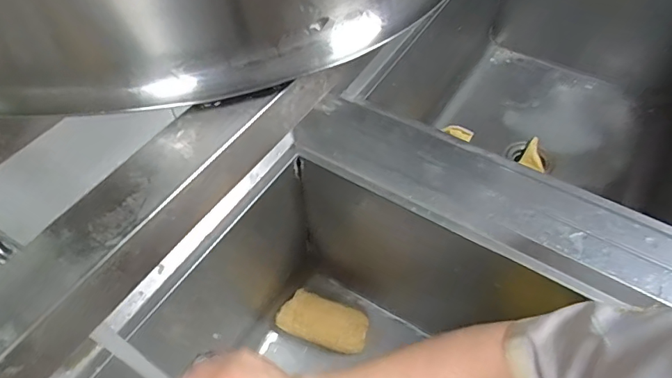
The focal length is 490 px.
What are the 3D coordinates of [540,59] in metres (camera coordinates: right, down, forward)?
(0.620, -0.394, 1.490)

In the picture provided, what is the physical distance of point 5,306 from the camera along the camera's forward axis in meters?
0.140

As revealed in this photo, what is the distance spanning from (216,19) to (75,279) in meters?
0.159

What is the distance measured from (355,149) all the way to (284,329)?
16.30 inches

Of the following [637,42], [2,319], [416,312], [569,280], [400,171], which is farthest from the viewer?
[637,42]

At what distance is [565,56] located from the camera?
1447mm

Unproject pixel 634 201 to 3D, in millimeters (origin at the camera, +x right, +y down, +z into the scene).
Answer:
(834, 34, 1370)

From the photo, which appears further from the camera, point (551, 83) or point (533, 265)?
point (551, 83)

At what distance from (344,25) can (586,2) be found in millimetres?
1303

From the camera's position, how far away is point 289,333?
0.957m

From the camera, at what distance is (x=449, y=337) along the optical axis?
1.415 ft

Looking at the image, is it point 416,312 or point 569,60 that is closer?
point 416,312

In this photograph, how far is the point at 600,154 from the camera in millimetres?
1351

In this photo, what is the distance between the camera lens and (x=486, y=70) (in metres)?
1.524

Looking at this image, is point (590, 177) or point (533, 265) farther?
point (590, 177)

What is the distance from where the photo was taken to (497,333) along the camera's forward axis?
411mm

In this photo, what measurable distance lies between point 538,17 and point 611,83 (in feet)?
0.978

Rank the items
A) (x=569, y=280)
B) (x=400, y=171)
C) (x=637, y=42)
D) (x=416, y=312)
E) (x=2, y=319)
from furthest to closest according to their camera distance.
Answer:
(x=637, y=42), (x=416, y=312), (x=400, y=171), (x=569, y=280), (x=2, y=319)

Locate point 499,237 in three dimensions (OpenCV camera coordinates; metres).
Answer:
(0.219, 0.066, 0.657)

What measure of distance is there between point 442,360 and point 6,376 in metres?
0.350

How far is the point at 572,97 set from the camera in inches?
54.71

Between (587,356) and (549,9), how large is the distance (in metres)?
1.295

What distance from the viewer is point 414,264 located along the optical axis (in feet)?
2.604
